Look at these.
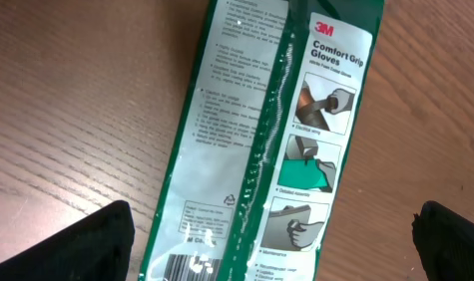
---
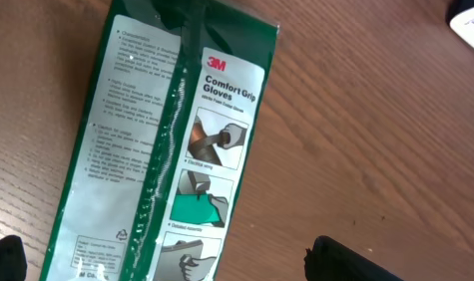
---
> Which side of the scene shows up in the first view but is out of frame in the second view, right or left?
left
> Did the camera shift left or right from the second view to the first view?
left
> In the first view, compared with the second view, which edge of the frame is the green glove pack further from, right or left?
left
